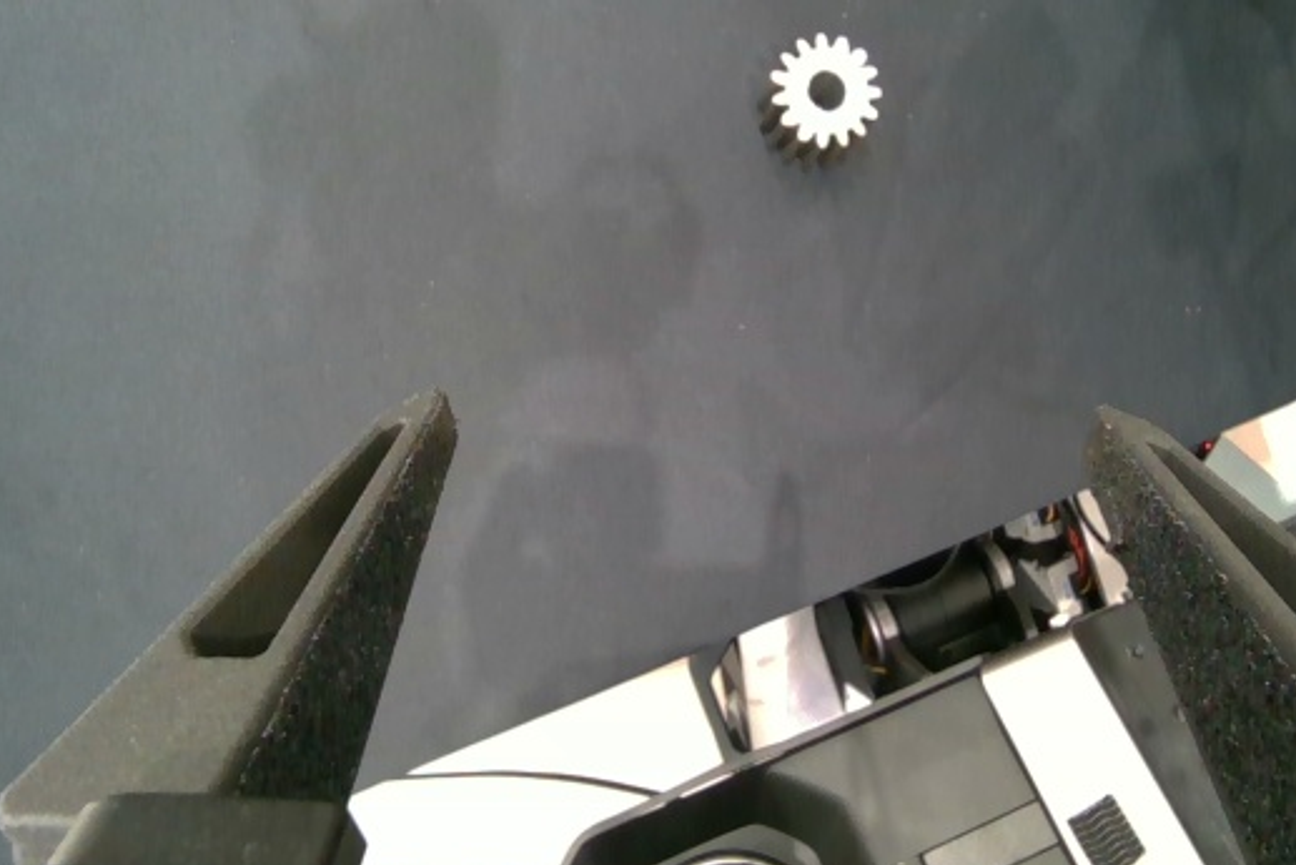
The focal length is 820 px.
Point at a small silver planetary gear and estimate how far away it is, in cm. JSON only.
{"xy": [820, 101], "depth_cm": 32.0}
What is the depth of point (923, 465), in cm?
34.3
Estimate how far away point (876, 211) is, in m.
0.336
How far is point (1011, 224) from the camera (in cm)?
34.5
